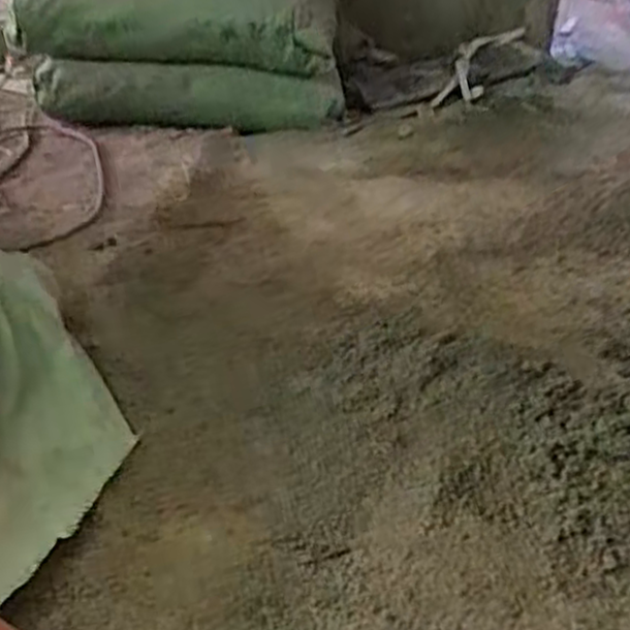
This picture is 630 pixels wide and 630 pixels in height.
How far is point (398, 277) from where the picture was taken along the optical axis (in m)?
1.174

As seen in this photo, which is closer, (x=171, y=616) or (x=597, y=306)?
(x=171, y=616)

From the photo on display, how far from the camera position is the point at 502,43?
2174 mm

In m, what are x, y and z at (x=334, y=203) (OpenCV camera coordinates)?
(0.030, -0.189, 1.411)

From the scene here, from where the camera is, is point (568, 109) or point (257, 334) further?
point (568, 109)

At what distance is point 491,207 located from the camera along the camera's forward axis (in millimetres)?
1424

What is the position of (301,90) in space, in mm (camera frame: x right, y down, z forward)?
(-33, -451, 1670)

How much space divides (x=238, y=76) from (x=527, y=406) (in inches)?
44.85

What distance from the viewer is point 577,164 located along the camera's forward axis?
1.602 m

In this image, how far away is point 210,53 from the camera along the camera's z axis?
5.394 ft

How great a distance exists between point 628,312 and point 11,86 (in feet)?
5.655

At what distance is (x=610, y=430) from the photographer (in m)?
0.654

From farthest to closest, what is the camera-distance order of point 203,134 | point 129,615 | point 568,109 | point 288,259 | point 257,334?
point 568,109, point 203,134, point 288,259, point 257,334, point 129,615

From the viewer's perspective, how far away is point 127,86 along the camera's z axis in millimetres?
1673

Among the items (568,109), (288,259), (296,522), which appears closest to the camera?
(296,522)

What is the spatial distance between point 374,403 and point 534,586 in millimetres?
274

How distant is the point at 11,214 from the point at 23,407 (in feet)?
2.002

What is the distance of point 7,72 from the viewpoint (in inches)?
83.87

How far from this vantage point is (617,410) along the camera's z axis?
26.22 inches

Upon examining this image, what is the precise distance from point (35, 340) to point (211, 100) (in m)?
0.933

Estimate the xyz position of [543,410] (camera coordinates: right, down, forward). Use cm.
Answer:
(19.6, 8.4, 70.7)

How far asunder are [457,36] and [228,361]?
1514 mm

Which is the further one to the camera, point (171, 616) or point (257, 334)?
point (257, 334)
